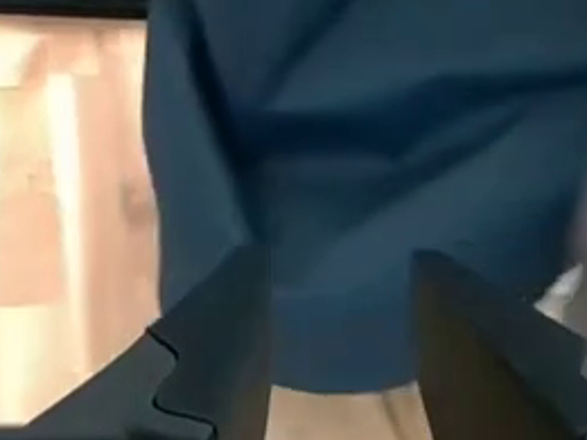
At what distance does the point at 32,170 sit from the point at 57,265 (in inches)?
3.78

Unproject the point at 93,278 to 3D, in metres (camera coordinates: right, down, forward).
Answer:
(-0.132, 0.038, 0.483)

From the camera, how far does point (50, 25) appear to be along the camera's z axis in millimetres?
683

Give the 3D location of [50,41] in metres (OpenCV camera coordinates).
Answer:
(-0.227, -0.167, 0.664)

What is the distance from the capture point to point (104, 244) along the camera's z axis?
505mm

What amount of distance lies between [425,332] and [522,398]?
0.03 metres

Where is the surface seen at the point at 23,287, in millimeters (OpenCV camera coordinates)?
(-172, 42, 466)

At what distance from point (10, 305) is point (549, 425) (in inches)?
17.19

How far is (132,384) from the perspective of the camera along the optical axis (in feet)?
0.21

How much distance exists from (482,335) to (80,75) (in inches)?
24.07

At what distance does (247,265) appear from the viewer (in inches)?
3.83

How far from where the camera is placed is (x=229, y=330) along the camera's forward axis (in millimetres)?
77

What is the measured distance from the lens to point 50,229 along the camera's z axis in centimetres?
50.4

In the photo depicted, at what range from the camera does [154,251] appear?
513 millimetres

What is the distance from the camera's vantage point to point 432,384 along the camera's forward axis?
0.10m

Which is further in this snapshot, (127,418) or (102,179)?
(102,179)

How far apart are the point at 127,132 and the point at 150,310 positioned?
7.24 inches

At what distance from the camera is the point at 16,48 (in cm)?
64.4
